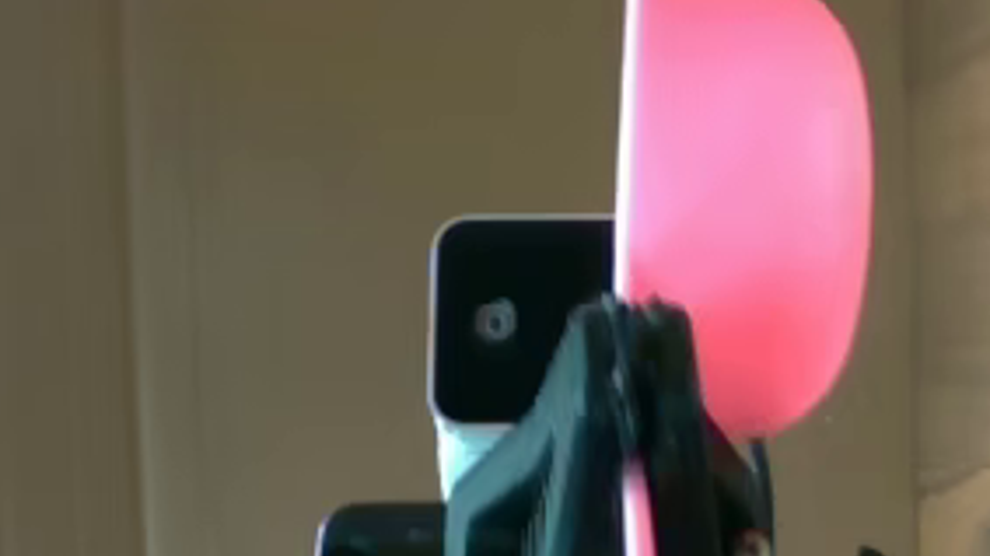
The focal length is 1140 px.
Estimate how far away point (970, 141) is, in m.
0.781
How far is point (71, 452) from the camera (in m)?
0.841
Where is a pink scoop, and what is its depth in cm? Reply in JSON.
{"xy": [746, 134], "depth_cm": 14.4}
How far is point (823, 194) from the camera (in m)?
0.145
